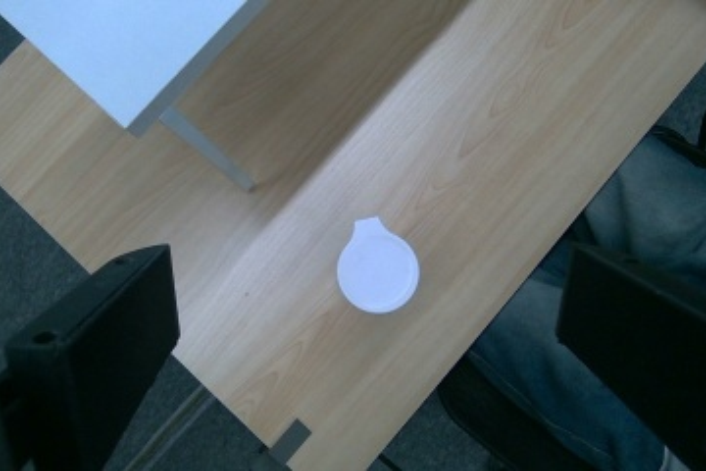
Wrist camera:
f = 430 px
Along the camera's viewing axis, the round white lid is 13 inches out.
